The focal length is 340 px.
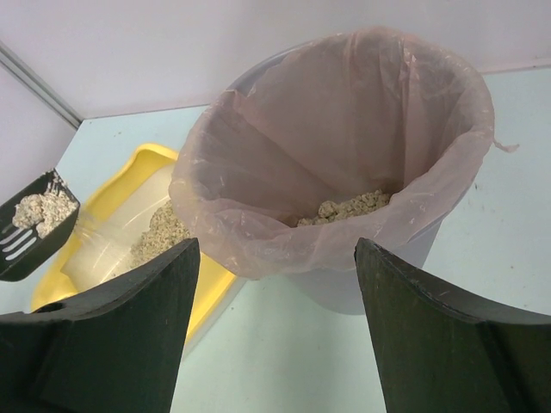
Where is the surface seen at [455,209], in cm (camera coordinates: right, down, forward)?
(25.9, 0.0, 49.2)

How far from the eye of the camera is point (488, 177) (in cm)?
50.2

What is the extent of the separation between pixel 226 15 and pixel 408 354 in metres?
0.652

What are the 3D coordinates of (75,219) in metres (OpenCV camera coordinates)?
(-0.216, 0.011, 0.354)

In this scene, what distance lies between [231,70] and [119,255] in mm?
434

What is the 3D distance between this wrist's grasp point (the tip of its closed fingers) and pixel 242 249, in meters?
0.094

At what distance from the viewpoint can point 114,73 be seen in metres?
0.774

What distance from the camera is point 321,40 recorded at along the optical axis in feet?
1.119

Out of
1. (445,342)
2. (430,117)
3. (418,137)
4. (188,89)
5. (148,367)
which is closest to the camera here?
(445,342)

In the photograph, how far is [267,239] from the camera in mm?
239

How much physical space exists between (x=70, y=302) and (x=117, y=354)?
0.058 ft

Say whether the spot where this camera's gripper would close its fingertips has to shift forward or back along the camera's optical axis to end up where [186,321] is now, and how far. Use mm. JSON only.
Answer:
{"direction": "back", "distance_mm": 20}

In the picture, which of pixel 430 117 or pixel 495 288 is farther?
pixel 495 288

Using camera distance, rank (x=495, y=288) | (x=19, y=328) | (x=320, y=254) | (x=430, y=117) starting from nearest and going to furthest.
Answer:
1. (x=19, y=328)
2. (x=320, y=254)
3. (x=430, y=117)
4. (x=495, y=288)

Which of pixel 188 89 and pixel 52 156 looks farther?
pixel 52 156

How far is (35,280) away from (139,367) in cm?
75.0

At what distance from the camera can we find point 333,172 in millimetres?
478

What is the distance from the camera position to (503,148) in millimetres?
512

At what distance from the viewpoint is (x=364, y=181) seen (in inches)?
19.62

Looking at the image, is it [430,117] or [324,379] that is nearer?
[430,117]

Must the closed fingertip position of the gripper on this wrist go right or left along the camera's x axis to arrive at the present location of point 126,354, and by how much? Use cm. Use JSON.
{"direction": "left", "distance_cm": 3.5}

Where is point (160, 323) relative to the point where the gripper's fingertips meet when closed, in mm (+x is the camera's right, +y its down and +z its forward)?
(-35, 18, -48)

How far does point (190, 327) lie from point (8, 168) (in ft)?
2.278

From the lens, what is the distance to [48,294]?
1.689ft

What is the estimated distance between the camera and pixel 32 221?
363 mm

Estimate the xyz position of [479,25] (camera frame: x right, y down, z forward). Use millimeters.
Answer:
(323, -298, 539)

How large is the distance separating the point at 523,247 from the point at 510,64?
34.7cm
